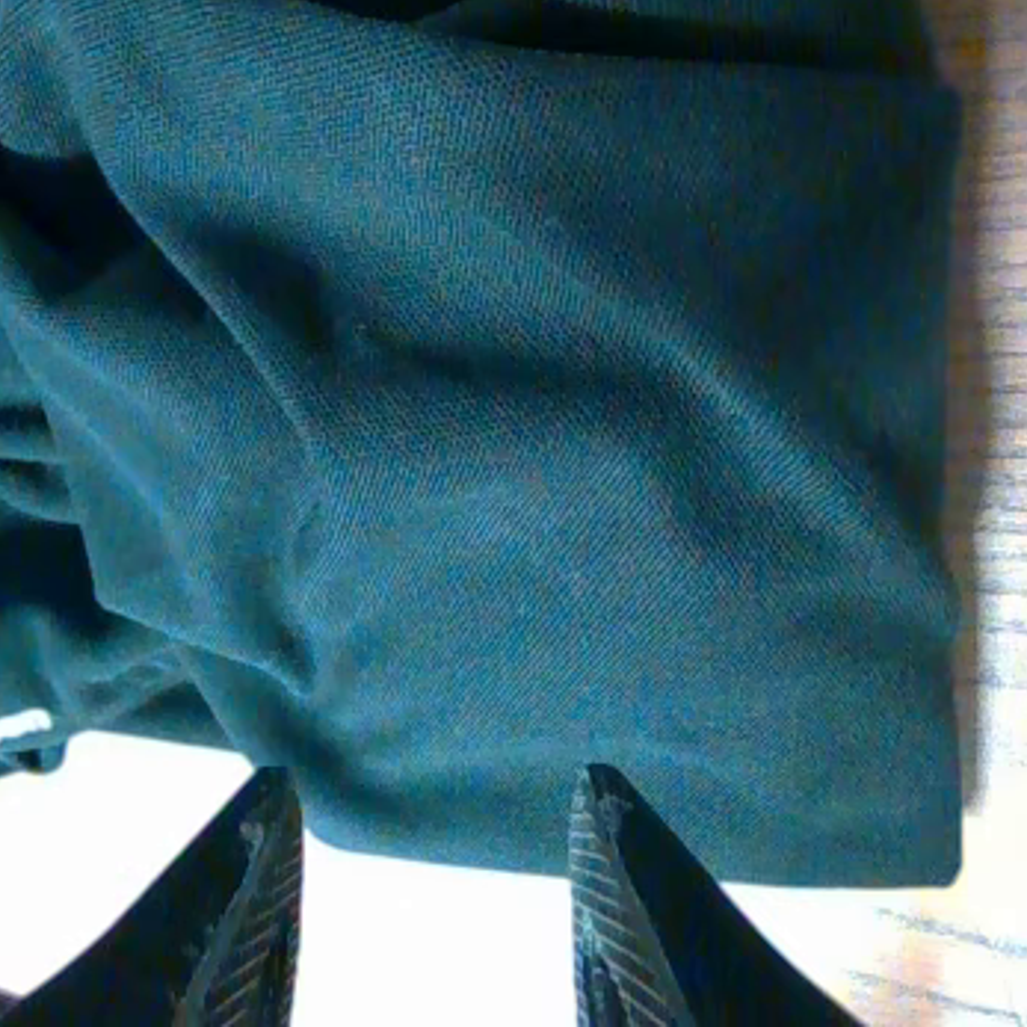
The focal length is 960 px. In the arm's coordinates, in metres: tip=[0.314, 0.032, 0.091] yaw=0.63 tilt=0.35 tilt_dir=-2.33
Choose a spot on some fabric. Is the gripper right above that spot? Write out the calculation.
Fabric: at (365, 291)
Where the gripper would land: (590, 510)
Offset right in the image ≈ -0.039 m
Offset up in the image ≈ 0.031 m
Image right, in the arm's axes = (cos(yaw), sin(yaw)) = (cos(0.63), sin(0.63)) = (0.808, 0.589)
Image up, in the arm's axes = (-sin(yaw), cos(yaw)) = (-0.589, 0.808)
Move = offset right × image right + offset up × image up = -0.039 × (0.808, 0.589) + 0.031 × (-0.589, 0.808) = (-0.050, 0.002) m
Target = tip + move = (0.314, 0.032) + (-0.050, 0.002) = (0.264, 0.034) m
Length of the move = √((-0.050)² + 0.002²) = 0.050 m
Lined up (within 0.02 m)? 0.050 ≥ 0.02, so no
